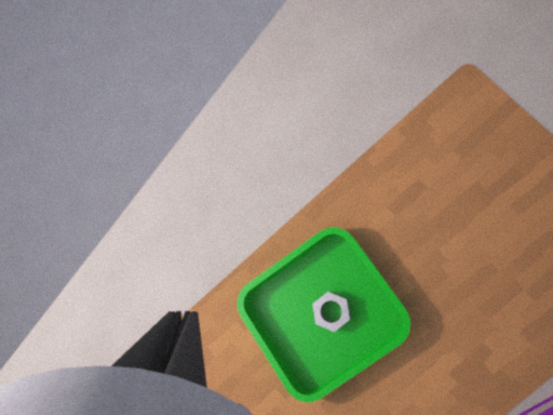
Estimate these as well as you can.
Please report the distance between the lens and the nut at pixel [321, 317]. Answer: Roughly 14.3 inches.
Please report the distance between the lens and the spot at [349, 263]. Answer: Roughly 14.8 inches.
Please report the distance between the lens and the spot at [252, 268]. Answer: Roughly 15.7 inches.
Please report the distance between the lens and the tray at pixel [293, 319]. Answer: Roughly 15.0 inches.
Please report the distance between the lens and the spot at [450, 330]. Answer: Roughly 14.0 inches.
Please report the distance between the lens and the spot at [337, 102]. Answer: Roughly 15.8 inches.
